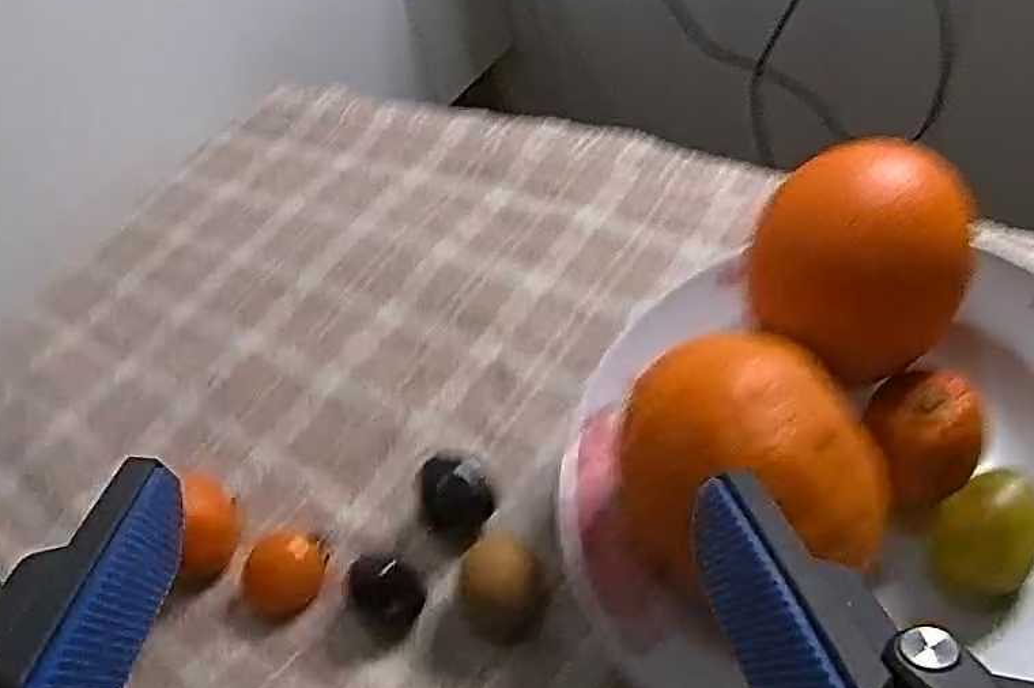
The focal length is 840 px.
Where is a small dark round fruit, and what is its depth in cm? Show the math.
Pixel: (452, 482)
Opposite edges: (458, 454), (458, 540)
Size in the image = 540 - 454 = 86 px
Physical size ≈ 2.7 cm
Depth = focal length × physical size / size in the image = 840 × 2.7 / 86 = 26.4 cm
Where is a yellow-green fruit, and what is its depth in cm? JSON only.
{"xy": [988, 530], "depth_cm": 16.8}
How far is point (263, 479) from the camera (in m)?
0.293
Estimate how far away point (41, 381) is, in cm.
36.7
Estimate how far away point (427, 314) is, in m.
0.332
